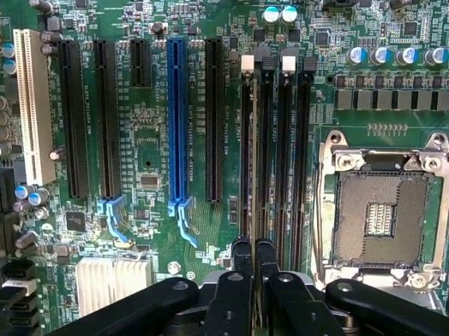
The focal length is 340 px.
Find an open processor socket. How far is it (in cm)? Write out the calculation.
Pixel: (381, 215)
Edge pixels: (317, 205), (448, 213)
Apparent size = √((448 − 317)² + (213 − 205)²) = 131 px
Actual size ≈ 7.4 cm
Distance = focal length × actual size ÷ apparent size = 340 × 7.4 ÷ 131 = 19.2 cm
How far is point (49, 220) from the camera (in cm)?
21.0
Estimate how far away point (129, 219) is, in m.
0.205
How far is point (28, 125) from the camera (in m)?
0.185
